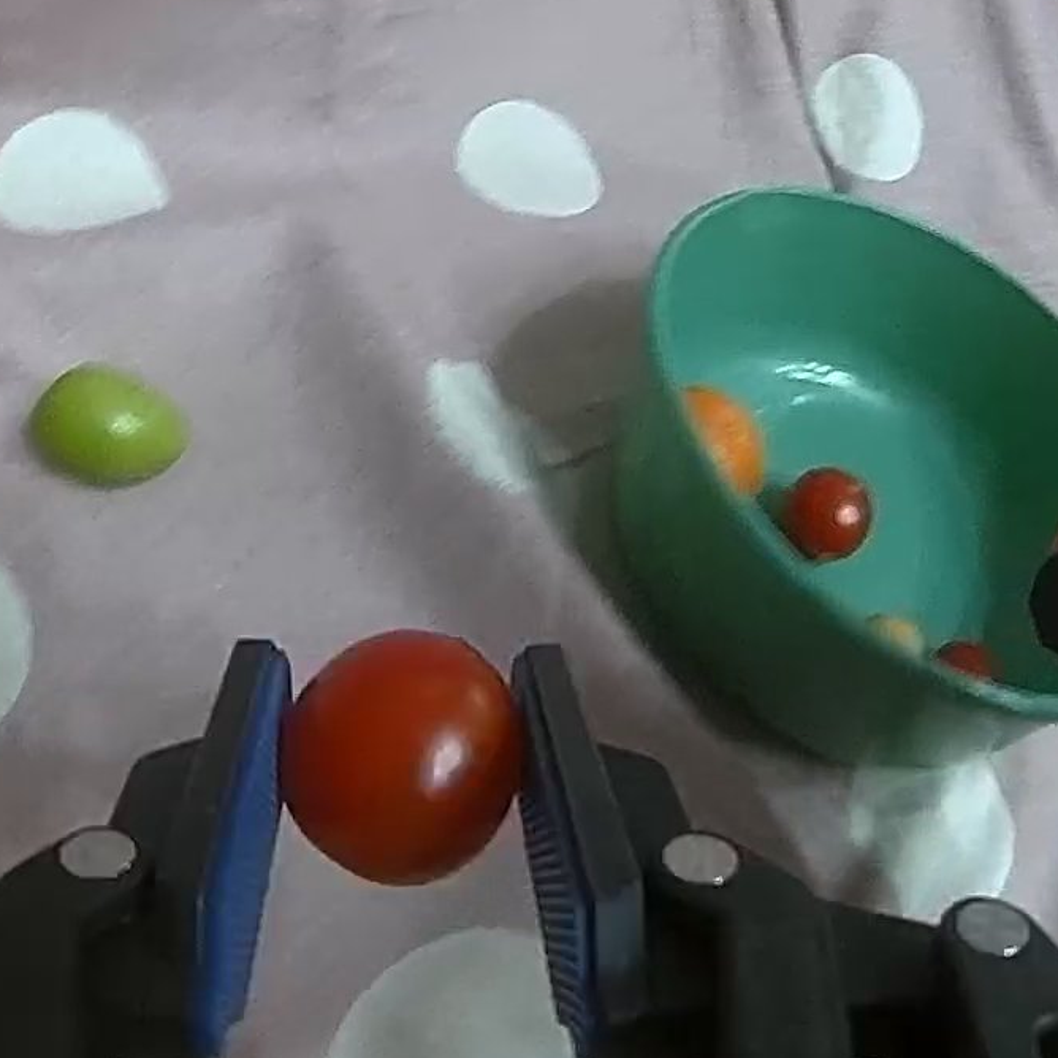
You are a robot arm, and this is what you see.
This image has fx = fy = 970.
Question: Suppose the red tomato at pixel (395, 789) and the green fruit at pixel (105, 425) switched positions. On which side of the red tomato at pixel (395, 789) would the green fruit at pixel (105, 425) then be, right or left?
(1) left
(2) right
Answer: 2

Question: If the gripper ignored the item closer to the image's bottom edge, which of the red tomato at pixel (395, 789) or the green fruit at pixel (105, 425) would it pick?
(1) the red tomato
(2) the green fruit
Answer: 2

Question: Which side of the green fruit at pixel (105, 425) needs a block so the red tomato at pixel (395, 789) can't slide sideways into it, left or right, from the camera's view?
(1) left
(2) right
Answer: 2

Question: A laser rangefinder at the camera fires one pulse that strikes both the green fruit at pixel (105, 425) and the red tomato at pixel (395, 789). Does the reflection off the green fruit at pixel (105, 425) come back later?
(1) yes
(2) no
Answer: 1

